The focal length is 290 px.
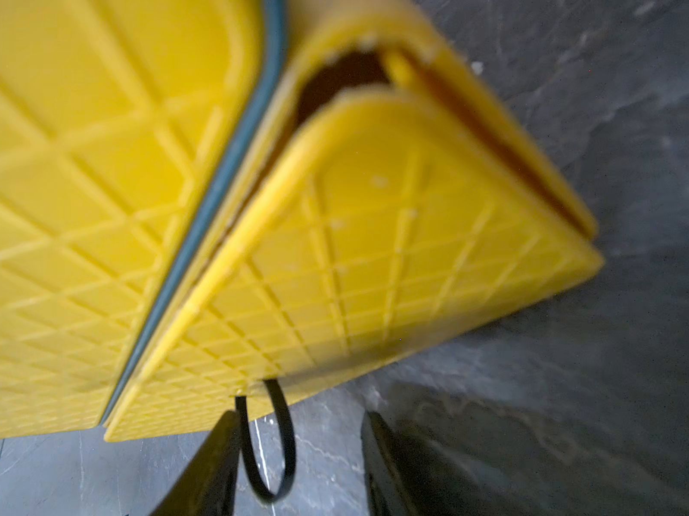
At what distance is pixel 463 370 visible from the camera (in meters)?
0.09

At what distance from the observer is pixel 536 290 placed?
7.0 centimetres

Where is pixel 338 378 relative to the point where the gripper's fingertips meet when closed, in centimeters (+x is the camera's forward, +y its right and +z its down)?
(1.4, 0.6, -1.0)

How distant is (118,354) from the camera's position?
64 millimetres

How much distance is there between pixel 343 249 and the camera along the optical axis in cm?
4.6

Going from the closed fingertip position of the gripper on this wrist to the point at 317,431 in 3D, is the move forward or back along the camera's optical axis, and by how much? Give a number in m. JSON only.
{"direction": "forward", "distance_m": 0.030}

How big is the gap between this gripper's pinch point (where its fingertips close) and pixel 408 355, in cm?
3.6

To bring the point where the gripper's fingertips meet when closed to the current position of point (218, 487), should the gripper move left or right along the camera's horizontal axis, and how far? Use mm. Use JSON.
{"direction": "left", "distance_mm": 20}

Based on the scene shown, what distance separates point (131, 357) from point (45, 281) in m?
0.03

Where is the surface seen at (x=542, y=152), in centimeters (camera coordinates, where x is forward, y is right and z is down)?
(8.3, 5.0, -2.5)

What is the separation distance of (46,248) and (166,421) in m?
0.11

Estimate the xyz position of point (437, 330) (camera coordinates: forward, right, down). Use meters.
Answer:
(0.082, 0.024, 0.018)

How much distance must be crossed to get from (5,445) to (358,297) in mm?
615

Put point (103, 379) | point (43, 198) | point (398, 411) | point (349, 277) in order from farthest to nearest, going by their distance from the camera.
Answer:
point (398, 411) → point (103, 379) → point (349, 277) → point (43, 198)

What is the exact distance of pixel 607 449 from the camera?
2.54 inches

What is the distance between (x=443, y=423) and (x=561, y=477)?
0.084ft

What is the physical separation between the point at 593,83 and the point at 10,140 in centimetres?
11.2

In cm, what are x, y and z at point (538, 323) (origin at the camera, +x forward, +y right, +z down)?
(7.6, 4.5, 1.5)

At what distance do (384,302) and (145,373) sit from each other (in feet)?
0.21

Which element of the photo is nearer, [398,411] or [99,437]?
[398,411]

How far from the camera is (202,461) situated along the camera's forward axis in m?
0.06

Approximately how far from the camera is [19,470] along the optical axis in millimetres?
356

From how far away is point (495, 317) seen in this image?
0.08m

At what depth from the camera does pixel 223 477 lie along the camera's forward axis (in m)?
0.07

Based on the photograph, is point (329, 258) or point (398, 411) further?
point (398, 411)

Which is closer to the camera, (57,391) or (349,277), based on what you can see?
(349,277)

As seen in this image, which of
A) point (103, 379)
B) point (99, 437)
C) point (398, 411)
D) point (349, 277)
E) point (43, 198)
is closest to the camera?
point (43, 198)
